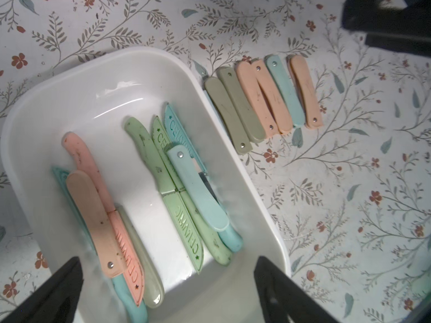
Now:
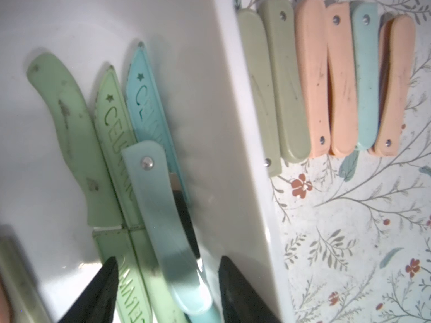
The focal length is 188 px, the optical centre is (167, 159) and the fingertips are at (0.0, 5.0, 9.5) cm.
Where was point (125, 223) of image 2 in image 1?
[176, 187]
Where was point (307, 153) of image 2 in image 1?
[264, 135]
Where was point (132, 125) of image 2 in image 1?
[171, 140]
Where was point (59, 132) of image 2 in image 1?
[139, 149]
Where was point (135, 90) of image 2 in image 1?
[169, 123]
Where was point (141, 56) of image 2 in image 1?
[169, 108]
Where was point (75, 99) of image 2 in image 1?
[145, 133]
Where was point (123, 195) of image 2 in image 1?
[173, 173]
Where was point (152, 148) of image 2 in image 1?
[181, 148]
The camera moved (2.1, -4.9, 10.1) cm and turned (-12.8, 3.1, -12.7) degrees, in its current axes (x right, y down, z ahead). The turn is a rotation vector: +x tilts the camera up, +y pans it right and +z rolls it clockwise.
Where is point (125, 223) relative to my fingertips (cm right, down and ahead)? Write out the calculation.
Match in image 1: (176, 187)
Lens distortion: small
Corrected for the turn = (176, 187) rotated by (12.8, -3.1, 12.7) degrees = (164, 145)
Parallax in y = 145 − 223 = -78 px
Pixels from centre = 145 − 159 = -14 px
Depth = (focal length × move down − pixels from centre × move ahead) ÷ parallax = (188 × (-4.9) − (-14) × 10.1) ÷ (-78) = (-921.2 − (-141.4)) ÷ (-78) = -779.8 ÷ (-78) = 10.0 cm
Right of the camera ≈ -2.2 cm
Down from the camera ≈ 3.2 cm
Offset = (right, down, depth) − fingertips = (-2.2, 3.2, 10.0) − (0.0, 5.0, 9.5) = (-2.2, -1.8, 0.5) cm
Between the fingers? maybe
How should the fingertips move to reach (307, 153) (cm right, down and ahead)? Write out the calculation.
Match in image 1: (264, 135)
Lens distortion: small
Corrected for the turn = (264, 135) rotated by (12.8, -3.1, 12.7) degrees = (263, 114)
Parallax in x = 263 − 307 = -44 px
Pixels from centre = 263 − 167 = 96 px
Depth = (focal length × move right − pixels from centre × move ahead) ÷ parallax = (188 × 2.1 − 96 × 10.1) ÷ (-44) = (394.8 − 969.6) ÷ (-44) = -574.8 ÷ (-44) = 13.1 cm
Right of the camera = (x − centre x) × depth ÷ focal length = (307 − 167) × 13.1 ÷ 188 = 9.8 cm
Down from the camera = (y − centre y) × depth ÷ focal length = (153 − 159) × 13.1 ÷ 188 = -0.4 cm
Offset = (right, down, depth) − fingertips = (9.8, -0.4, 13.1) − (0.0, 5.0, 9.5) = (9.8, -5.4, 3.6) cm
Between the fingers? no
